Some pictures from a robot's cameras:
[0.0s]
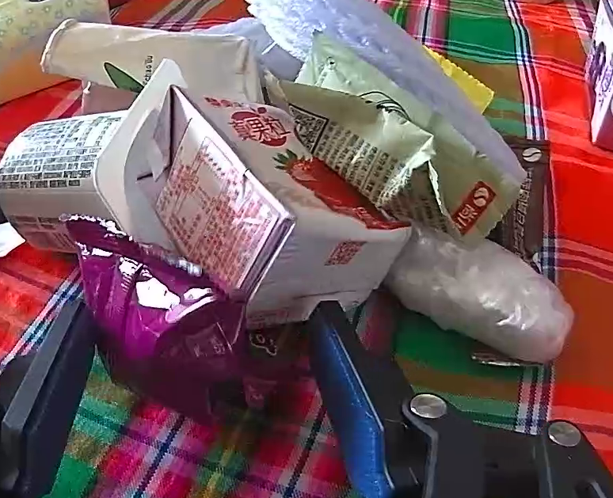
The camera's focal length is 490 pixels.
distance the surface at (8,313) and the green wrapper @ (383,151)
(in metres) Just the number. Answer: 0.140
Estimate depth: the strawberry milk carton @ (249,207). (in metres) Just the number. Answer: 0.110
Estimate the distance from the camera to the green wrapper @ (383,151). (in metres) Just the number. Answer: 0.128
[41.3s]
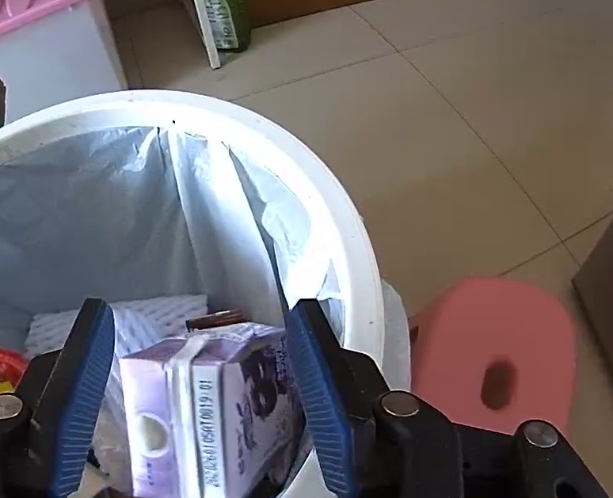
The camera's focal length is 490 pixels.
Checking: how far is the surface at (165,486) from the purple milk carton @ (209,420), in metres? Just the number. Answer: 0.029
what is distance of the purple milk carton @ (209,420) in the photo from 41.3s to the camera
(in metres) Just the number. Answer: 0.136
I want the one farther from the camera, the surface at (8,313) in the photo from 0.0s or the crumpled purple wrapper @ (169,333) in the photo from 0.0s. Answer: surface at (8,313) in the photo from 0.0s
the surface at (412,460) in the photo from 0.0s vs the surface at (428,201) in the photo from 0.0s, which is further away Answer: surface at (428,201) in the photo from 0.0s
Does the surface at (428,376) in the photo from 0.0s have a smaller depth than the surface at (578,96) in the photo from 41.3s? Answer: Yes.
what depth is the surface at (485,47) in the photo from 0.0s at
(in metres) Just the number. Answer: 0.255
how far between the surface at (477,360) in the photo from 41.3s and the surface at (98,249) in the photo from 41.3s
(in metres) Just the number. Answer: 0.403
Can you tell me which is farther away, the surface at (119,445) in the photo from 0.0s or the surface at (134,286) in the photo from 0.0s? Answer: surface at (119,445) in the photo from 0.0s
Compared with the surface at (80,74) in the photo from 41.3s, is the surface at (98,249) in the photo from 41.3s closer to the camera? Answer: Yes.
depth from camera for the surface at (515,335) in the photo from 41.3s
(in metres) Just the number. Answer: 0.502
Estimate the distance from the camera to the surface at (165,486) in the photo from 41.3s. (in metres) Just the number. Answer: 0.137
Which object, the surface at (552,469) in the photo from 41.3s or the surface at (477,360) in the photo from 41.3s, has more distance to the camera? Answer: surface at (477,360) in the photo from 41.3s
